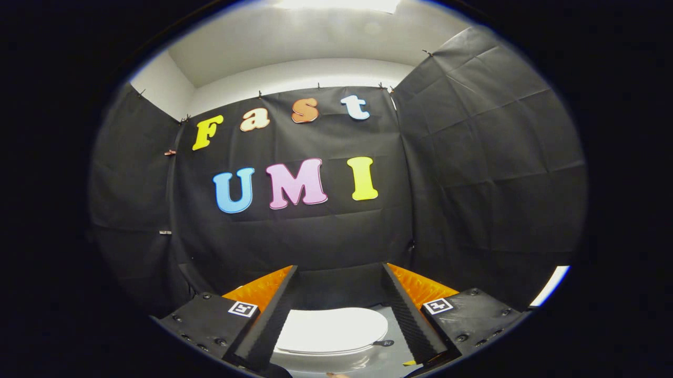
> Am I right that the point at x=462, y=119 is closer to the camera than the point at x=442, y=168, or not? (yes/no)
Yes.
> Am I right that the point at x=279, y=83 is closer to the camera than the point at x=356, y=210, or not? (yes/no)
No.
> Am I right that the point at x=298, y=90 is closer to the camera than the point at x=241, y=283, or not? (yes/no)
No.
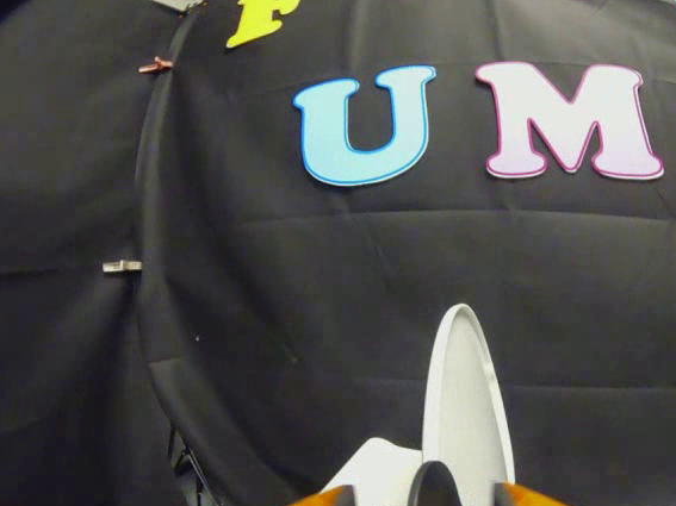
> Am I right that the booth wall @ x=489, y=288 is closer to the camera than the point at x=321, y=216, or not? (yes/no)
Yes.
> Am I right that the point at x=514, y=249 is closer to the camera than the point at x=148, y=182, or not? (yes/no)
Yes.
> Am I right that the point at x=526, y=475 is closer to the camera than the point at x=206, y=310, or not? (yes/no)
Yes.
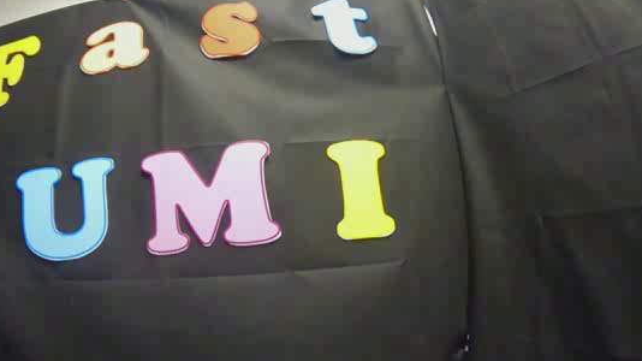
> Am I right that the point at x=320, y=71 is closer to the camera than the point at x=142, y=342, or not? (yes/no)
No.
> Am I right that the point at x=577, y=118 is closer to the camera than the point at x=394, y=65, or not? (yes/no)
Yes.
